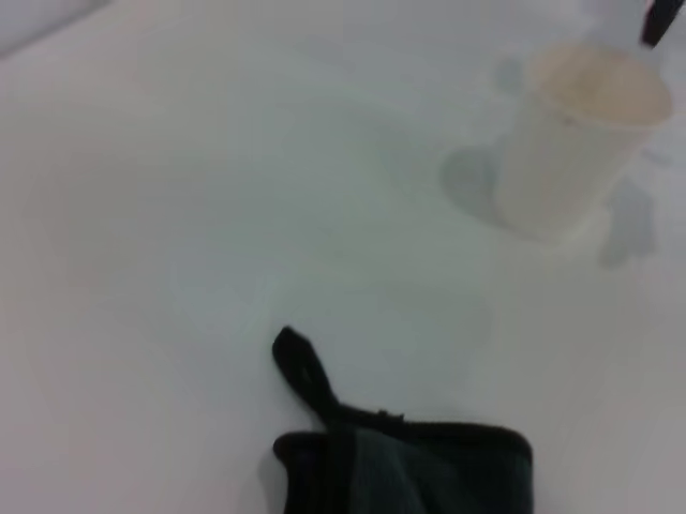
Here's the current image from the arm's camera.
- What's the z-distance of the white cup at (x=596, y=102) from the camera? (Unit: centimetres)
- 33.1 centimetres
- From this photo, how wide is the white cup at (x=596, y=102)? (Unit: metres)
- 0.057 metres
